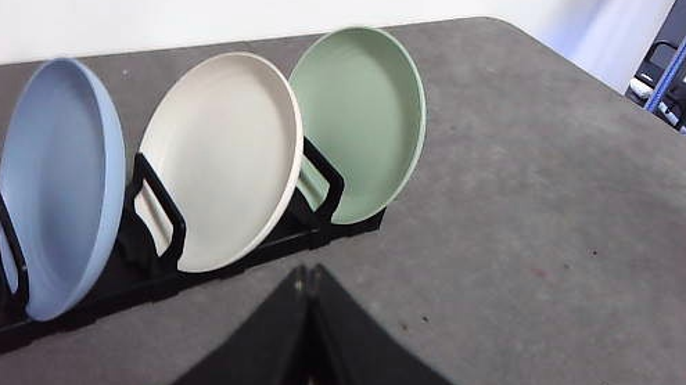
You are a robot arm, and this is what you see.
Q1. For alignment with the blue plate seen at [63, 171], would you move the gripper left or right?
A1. Left.

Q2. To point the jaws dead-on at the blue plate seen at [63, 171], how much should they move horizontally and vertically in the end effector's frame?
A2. Left 202 mm and down 119 mm.

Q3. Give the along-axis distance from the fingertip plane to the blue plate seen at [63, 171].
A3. 368 mm.

